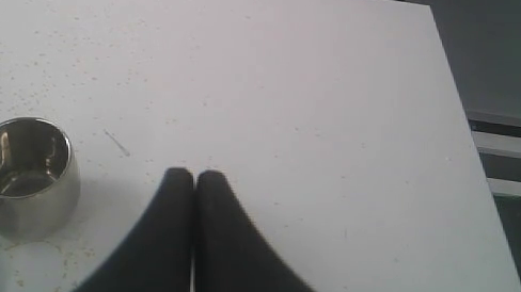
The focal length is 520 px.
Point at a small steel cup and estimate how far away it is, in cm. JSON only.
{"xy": [24, 167], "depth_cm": 41.7}
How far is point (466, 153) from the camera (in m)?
0.508
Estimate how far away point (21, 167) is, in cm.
41.5
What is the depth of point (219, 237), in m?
0.085
